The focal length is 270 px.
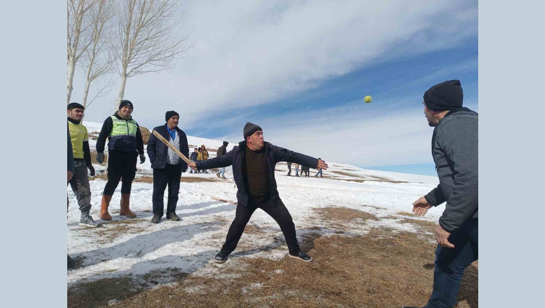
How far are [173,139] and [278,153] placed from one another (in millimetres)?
2936

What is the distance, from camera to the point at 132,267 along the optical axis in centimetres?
345

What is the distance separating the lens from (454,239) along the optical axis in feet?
7.26

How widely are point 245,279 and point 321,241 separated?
2275 millimetres

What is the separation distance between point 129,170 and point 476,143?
19.7ft

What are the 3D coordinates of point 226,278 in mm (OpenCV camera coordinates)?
(-557, 1523, 3275)

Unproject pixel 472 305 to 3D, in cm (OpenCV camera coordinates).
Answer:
(225, 171, 302)

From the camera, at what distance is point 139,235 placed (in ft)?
15.6

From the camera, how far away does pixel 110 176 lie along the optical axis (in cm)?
562

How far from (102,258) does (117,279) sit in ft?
2.53

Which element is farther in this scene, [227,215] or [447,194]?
[227,215]

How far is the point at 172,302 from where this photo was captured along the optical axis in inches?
106

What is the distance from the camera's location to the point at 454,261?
2.27 metres

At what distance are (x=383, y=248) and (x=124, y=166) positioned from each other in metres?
5.47

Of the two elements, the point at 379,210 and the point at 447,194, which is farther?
the point at 379,210

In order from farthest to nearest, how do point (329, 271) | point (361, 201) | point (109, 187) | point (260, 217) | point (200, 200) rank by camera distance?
point (361, 201) → point (200, 200) → point (260, 217) → point (109, 187) → point (329, 271)

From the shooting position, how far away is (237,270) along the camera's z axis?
11.6ft

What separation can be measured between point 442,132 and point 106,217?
6120mm

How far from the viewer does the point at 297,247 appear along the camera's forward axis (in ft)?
13.5

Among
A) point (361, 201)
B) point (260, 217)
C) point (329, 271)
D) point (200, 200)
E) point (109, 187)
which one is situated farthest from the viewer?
point (361, 201)

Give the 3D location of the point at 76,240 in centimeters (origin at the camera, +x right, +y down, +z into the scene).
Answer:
(-312, 138, 429)

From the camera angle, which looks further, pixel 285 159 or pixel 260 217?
pixel 260 217

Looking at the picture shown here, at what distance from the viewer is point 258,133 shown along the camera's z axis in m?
3.93
